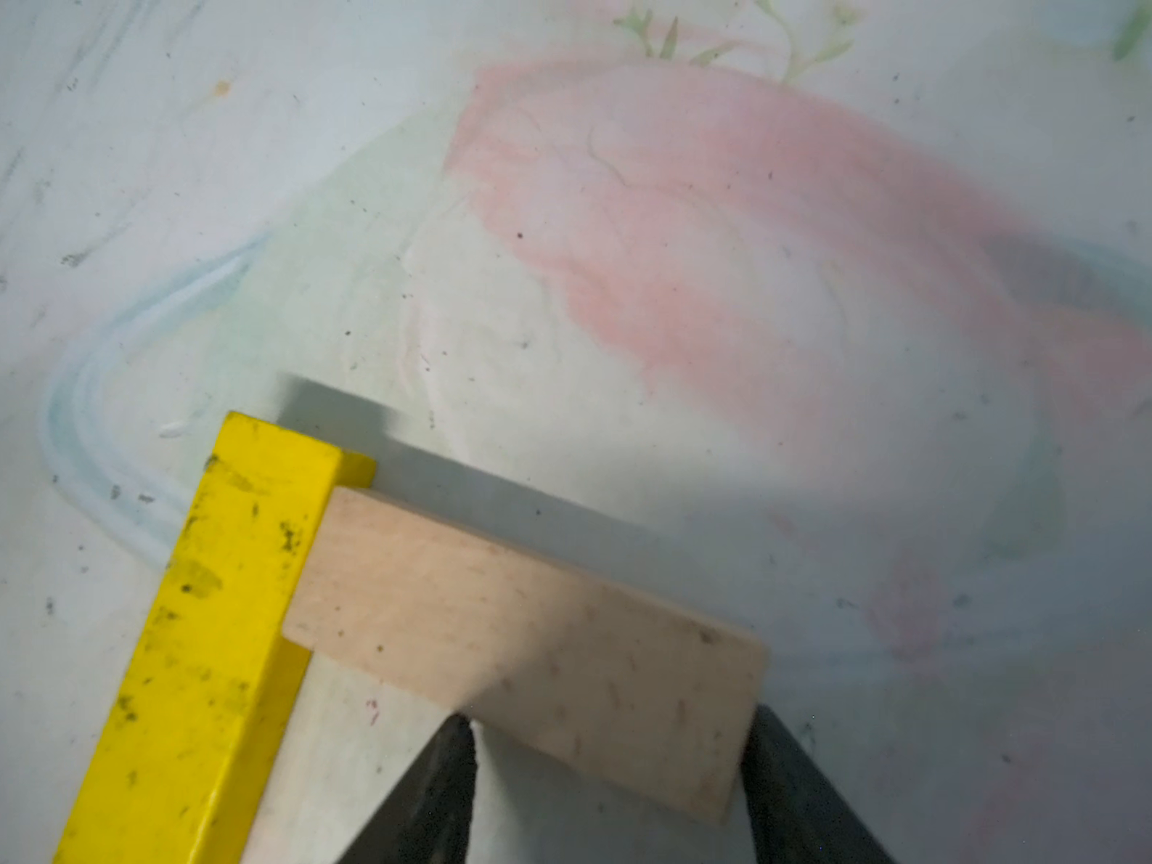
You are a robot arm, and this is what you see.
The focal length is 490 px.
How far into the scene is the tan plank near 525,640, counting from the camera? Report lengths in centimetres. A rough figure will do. 9
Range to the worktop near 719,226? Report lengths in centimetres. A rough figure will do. 12
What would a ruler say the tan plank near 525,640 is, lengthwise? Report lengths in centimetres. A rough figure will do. 9
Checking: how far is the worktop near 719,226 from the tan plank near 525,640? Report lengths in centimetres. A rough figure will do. 10
